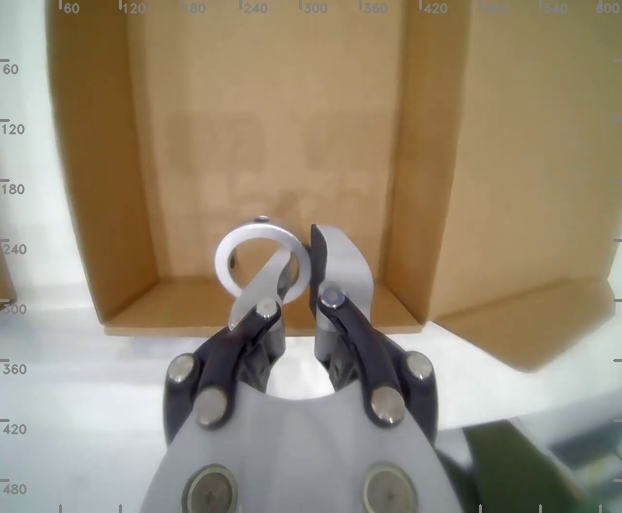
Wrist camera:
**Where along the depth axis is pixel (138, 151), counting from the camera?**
17 cm.

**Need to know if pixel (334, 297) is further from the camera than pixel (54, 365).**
No.

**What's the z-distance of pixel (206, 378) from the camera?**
6 cm.

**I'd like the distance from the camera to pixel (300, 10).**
15 cm.

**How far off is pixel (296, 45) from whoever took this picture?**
16 cm.

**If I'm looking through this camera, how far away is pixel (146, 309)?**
16 cm.

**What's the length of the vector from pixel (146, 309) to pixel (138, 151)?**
12 cm.

